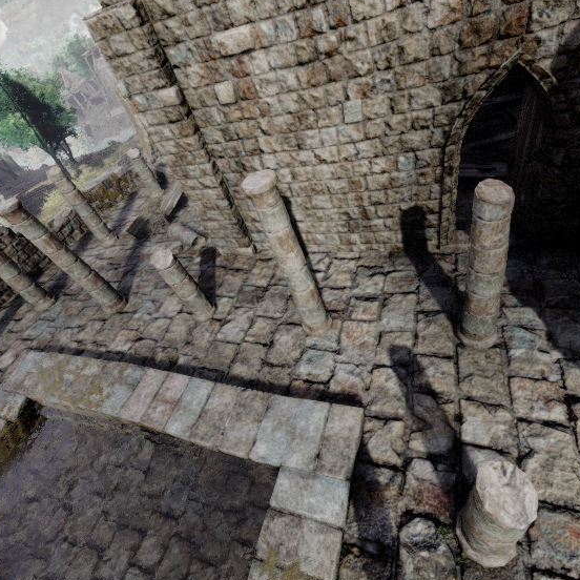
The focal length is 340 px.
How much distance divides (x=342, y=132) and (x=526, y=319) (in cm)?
553

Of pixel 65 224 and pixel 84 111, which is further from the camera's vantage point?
pixel 84 111

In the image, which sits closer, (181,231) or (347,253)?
(347,253)

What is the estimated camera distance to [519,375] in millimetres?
5896

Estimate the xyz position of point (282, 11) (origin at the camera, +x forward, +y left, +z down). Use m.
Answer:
(6.13, 0.13, -5.07)

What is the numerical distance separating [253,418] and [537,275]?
6841 millimetres

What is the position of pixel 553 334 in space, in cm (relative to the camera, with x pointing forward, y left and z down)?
(621, -507, 86)

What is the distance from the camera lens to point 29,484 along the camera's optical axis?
25.9 ft

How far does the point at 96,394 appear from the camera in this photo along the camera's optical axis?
823 centimetres

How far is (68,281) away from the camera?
1348cm

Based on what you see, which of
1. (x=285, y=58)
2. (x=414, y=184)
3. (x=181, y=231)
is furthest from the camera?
(x=181, y=231)

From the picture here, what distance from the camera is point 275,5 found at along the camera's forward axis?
6104 millimetres

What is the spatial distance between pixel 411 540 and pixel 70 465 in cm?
738

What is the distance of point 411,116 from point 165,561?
31.0ft

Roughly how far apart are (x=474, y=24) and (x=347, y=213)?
448 cm

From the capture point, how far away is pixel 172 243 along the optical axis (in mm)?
13152

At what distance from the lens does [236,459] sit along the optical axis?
677 centimetres

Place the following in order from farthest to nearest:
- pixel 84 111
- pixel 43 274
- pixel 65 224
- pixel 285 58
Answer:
1. pixel 84 111
2. pixel 65 224
3. pixel 43 274
4. pixel 285 58

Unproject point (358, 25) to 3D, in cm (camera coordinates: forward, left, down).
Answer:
(592, -124, -470)

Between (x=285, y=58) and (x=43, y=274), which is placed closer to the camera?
(x=285, y=58)

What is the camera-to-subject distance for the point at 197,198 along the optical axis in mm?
9794

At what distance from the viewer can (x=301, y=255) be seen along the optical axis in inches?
259

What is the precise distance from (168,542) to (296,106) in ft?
29.1
